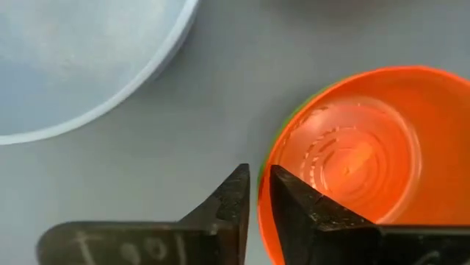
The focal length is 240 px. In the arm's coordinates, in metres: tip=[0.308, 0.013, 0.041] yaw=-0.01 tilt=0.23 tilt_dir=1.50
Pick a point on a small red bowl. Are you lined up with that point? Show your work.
Small red bowl: pixel (360, 159)
Spot straight below the gripper: (252, 156)
Offset right in the image: about 0.062 m
Offset up in the image: about 0.001 m
Image right, in the arm's axes = (cos(yaw), sin(yaw)) = (cos(-0.01), sin(-0.01)) = (1.000, -0.010)
Image up, in the arm's axes = (-sin(yaw), cos(yaw)) = (0.010, 1.000)
Move = offset right * image right + offset up * image up = 0.062 * (1.000, -0.010) + 0.001 * (0.010, 1.000) = (0.062, 0.000) m
New position = tip + move = (0.308, 0.013) + (0.062, 0.000) = (0.370, 0.013) m
Length of the move = sqrt(0.062^2 + 0.000^2) = 0.062 m
Lined up (within 0.02 m)? 0.062 >= 0.02, so no
